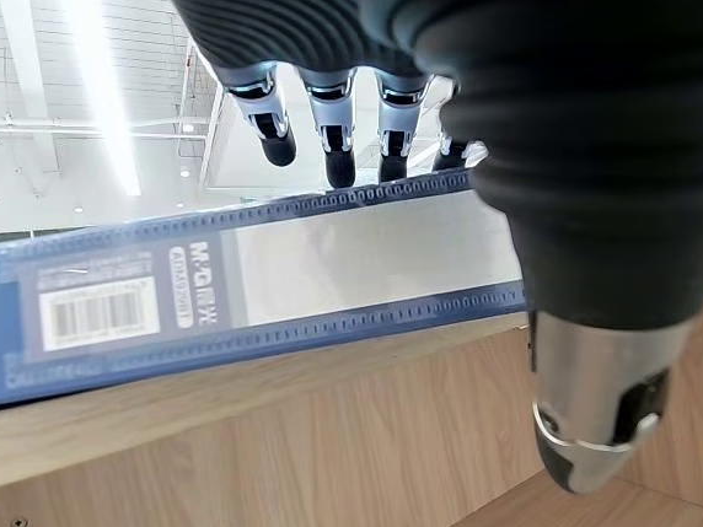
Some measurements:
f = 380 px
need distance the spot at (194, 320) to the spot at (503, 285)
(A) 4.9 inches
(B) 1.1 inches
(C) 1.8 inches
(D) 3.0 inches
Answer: D
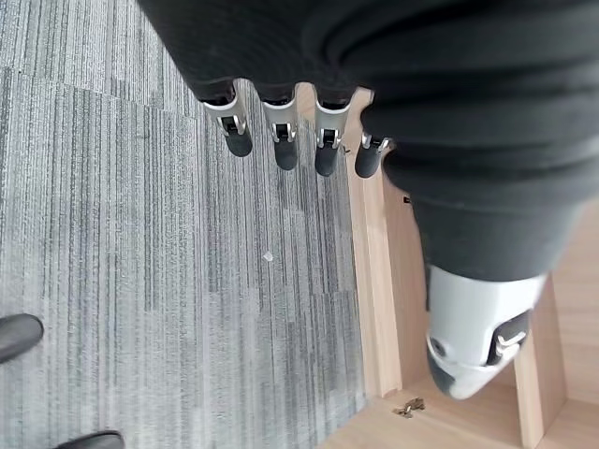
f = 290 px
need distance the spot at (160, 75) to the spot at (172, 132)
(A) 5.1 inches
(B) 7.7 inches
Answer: A
